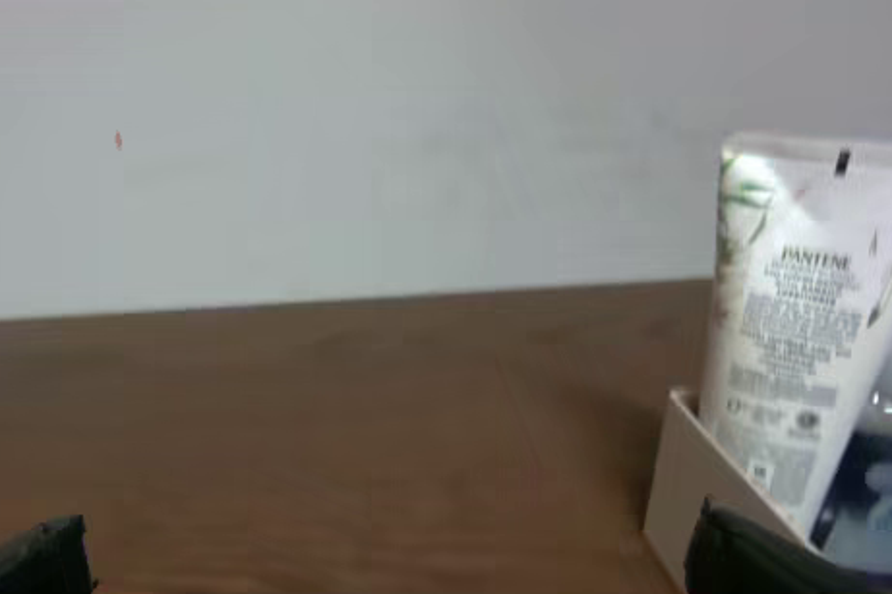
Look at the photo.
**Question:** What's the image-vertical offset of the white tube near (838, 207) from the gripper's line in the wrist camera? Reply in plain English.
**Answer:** The white tube near (838, 207) is 1.2 centimetres up.

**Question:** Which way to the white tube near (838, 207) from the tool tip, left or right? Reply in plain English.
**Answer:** Hmm, right.

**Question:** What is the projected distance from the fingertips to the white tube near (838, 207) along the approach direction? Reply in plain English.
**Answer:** Roughly 14.6 centimetres.

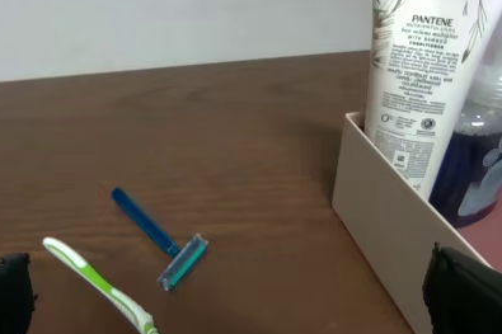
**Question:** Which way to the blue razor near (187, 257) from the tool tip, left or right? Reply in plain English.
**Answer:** Hmm, left.

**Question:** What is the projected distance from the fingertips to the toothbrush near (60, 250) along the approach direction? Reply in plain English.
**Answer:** Roughly 16.3 centimetres.

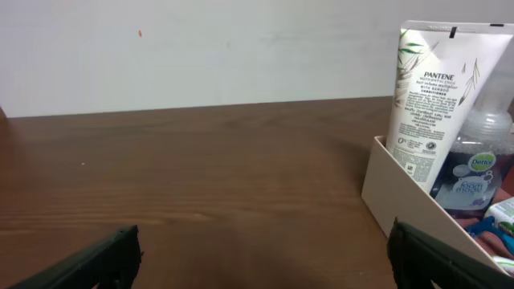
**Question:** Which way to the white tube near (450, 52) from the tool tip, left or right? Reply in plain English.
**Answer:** Hmm, right.

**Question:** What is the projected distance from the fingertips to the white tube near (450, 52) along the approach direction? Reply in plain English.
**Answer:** Roughly 15.1 centimetres.

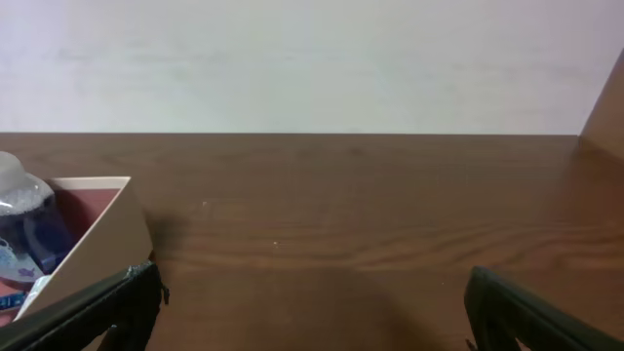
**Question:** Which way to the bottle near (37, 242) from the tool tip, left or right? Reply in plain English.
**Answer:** Hmm, left.

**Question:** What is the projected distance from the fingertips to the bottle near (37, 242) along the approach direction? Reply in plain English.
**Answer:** Roughly 14.3 centimetres.

